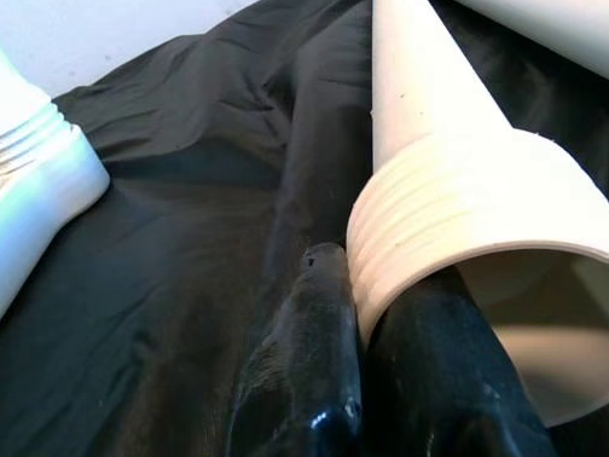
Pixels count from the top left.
what depth is point (210, 352) at
1. 160 mm
2. 36 mm
3. 76 mm
4. 17 mm
1
I need to know which of point (145, 350) and the loose leg located at (463, 195) is farther from the camera.
1. the loose leg located at (463, 195)
2. point (145, 350)
2
In three-dimensional space, how far apart are the loose leg located at (463, 195) and point (593, 333)?
1. 375 mm
2. 37 mm
3. 173 mm
4. 80 mm
2
What is the depth value of point (81, 422)?
1. 104 mm
2. 66 mm
3. 162 mm
4. 252 mm
3
